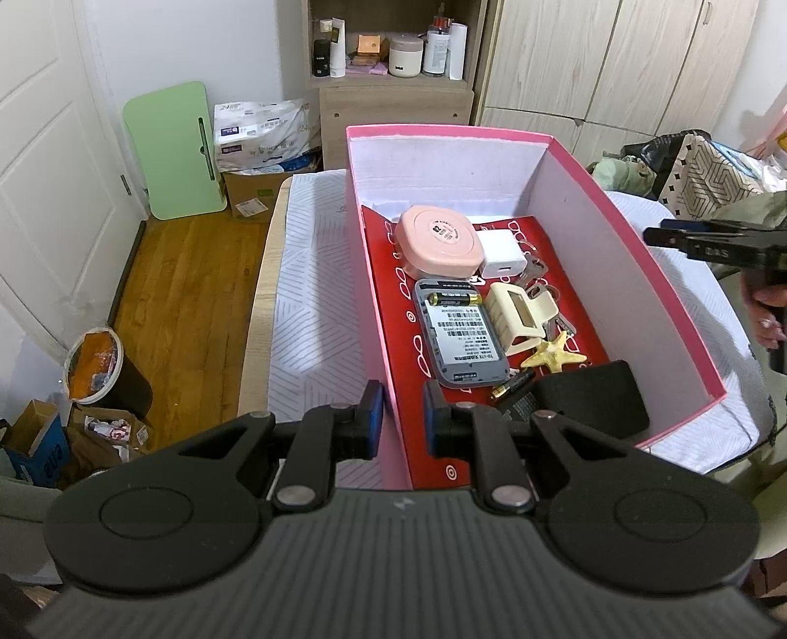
### Say which is more distant from the camera: the white patterned bedcover or the green board.
The green board

### Say which is more distant from the camera: the white charger or the pink box.
The white charger

### Say which is more distant from the camera: the cream clip or the trash bin.
The trash bin

### Say which is more distant from the camera: the starfish or the pink round case.
The pink round case

